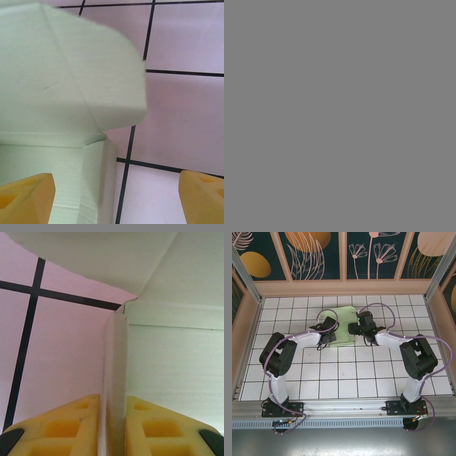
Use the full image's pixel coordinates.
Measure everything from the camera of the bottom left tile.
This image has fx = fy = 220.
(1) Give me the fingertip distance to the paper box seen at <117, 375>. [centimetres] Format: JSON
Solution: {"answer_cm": 2.5}
